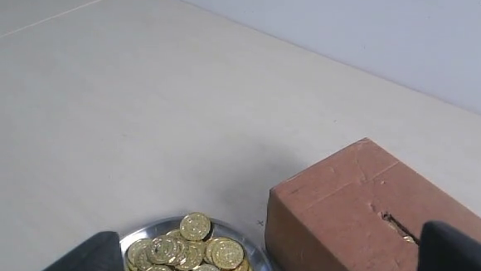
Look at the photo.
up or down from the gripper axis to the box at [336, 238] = down
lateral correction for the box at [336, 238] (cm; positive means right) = 6.2
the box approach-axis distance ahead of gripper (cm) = 19.3
